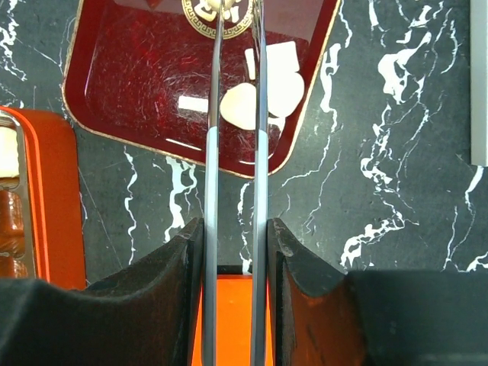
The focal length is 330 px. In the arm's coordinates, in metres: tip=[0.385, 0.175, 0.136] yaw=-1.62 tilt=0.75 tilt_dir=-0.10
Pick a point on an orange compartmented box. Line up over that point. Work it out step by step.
Orange compartmented box: pixel (4, 220)
Where the gripper would land: (235, 190)
Offset right in the image ≈ -0.166 m
Offset up in the image ≈ -0.015 m
Image right, in the arm's axes = (cos(yaw), sin(yaw)) = (cos(-1.62), sin(-1.62)) = (-0.049, -0.999)
Image up, in the arm's axes = (-sin(yaw), cos(yaw)) = (0.999, -0.049)
Move = offset right × image right + offset up × image up = -0.166 × (-0.049, -0.999) + (-0.015) × (0.999, -0.049) = (-0.007, 0.167) m
Goal = tip + move = (0.385, 0.175) + (-0.007, 0.167) = (0.378, 0.342) m
Length of the move = √((-0.007)² + 0.167²) = 0.167 m
Lined up already (within 0.02 m)? 0.167 ≥ 0.02, so no
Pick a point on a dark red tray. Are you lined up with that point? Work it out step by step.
Dark red tray: pixel (139, 64)
Where the gripper would land: (235, 190)
Offset right in the image ≈ -0.070 m
Offset up in the image ≈ 0.097 m
Image right, in the arm's axes = (cos(yaw), sin(yaw)) = (cos(-1.62), sin(-1.62)) = (-0.049, -0.999)
Image up, in the arm's axes = (-sin(yaw), cos(yaw)) = (0.999, -0.049)
Move = offset right × image right + offset up × image up = -0.070 × (-0.049, -0.999) + 0.097 × (0.999, -0.049) = (0.100, 0.065) m
Goal = tip + move = (0.385, 0.175) + (0.100, 0.065) = (0.485, 0.240) m
Length of the move = √(0.100² + 0.065²) = 0.119 m
Lined up (within 0.02 m)? 0.119 ≥ 0.02, so no
